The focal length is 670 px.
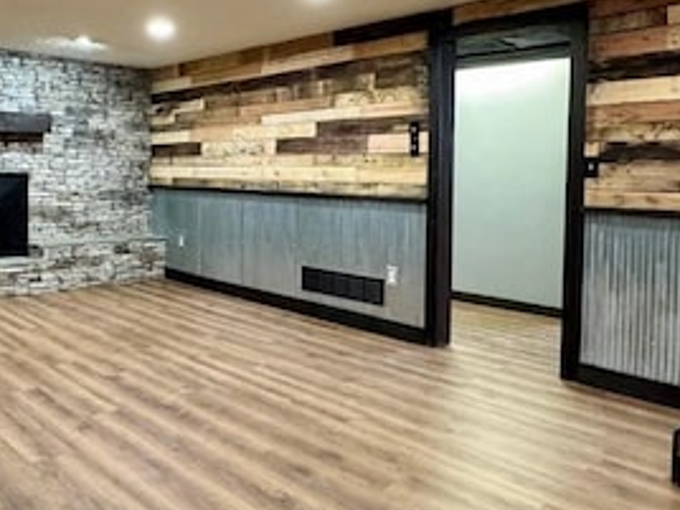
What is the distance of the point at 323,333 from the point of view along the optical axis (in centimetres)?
544

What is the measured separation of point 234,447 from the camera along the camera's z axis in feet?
10.2

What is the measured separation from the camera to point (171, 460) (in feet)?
9.57

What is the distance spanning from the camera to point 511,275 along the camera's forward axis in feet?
22.1

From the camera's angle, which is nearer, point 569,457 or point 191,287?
point 569,457

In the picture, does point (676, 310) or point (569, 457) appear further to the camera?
point (676, 310)

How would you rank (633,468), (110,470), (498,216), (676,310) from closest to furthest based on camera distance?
(110,470) → (633,468) → (676,310) → (498,216)

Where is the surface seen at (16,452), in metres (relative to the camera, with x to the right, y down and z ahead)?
(-1.45, 0.87, 2.86)

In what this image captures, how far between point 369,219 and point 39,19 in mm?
3073

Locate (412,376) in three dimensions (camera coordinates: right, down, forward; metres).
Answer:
(0.39, 0.72, 4.42)

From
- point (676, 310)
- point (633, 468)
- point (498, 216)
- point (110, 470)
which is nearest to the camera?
point (110, 470)

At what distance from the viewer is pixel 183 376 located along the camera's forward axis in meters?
4.08

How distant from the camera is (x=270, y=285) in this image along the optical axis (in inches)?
250

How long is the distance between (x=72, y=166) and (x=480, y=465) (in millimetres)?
5435

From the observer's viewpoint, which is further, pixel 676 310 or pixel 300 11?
pixel 300 11

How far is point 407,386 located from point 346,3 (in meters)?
2.58

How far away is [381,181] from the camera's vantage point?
5383 mm

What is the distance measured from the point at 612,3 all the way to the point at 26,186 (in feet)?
17.9

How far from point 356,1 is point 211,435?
3.00 m

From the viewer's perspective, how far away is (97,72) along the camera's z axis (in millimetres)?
6928

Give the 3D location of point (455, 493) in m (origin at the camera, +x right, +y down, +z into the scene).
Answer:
(0.41, 0.91, 2.88)

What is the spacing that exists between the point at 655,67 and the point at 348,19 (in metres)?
2.15

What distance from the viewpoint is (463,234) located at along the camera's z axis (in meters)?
7.02
